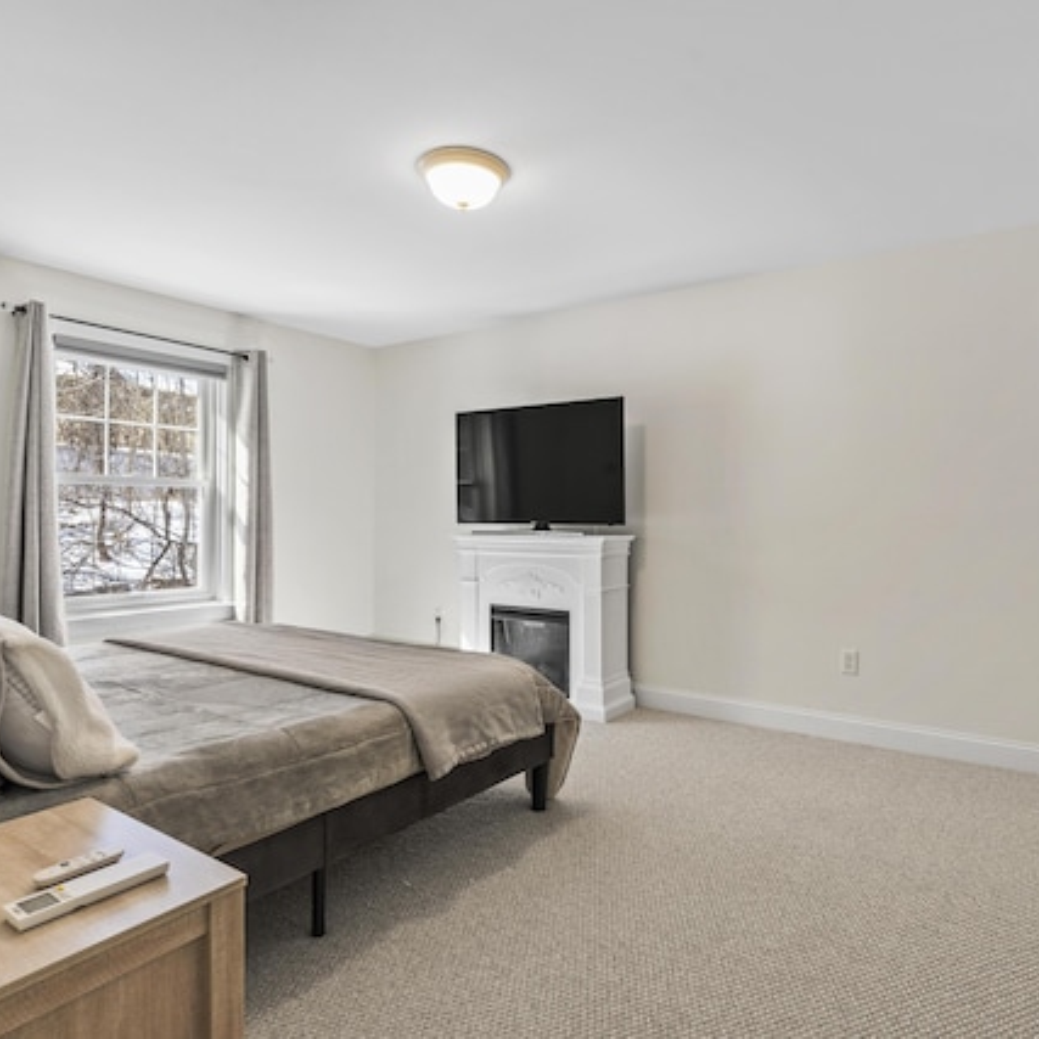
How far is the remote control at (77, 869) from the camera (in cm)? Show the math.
Edges: (32, 884), (123, 850)
Real size across the view ≈ 16.2 cm
Apparent size = √((123 − 32)² + (884 − 850)²) = 97 px
Focal length ≈ 760 px
Depth = focal length × real size ÷ apparent size = 760 × 16.2 ÷ 97 = 126.9 cm
